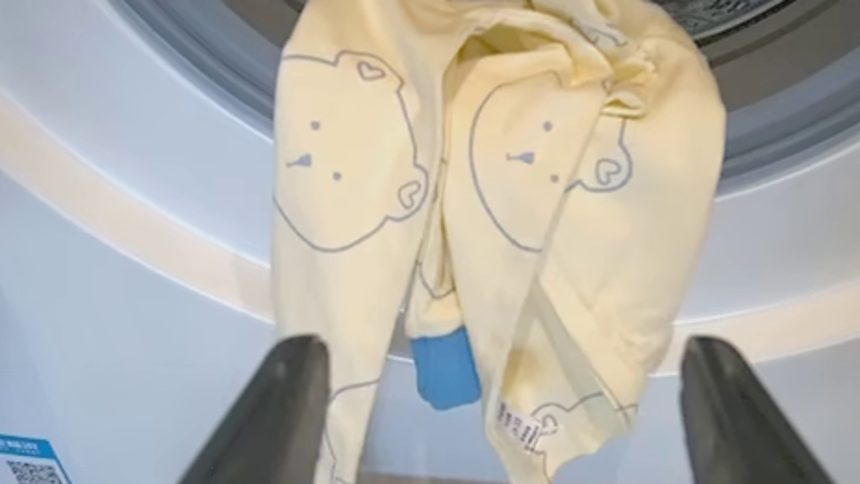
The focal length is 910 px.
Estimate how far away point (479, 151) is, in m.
0.313
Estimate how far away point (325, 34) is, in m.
0.315
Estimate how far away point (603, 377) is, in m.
0.336
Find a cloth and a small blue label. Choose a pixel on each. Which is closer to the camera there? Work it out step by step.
Cloth: pixel (501, 119), depth ~ 31.4 cm
Small blue label: pixel (6, 471), depth ~ 48.7 cm
Comparison: 31.4 < 48.7
Closer to the camera: cloth
